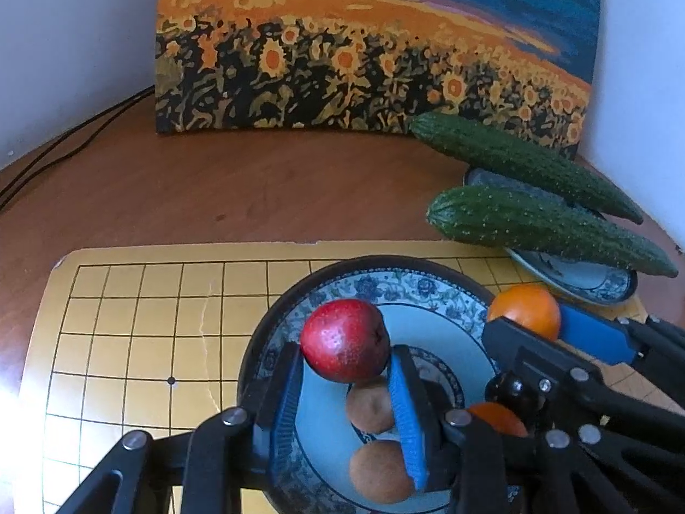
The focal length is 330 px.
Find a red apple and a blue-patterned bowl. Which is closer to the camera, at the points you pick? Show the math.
Red apple: pixel (345, 339), depth ≈ 10.5 cm
Blue-patterned bowl: pixel (411, 287), depth ≈ 17.5 cm
Comparison: 10.5 < 17.5
Closer to the camera: red apple
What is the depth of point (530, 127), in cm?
31.6
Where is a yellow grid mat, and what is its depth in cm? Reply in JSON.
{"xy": [138, 331], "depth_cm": 14.0}
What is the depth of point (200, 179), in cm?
21.9
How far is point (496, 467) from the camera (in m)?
0.057
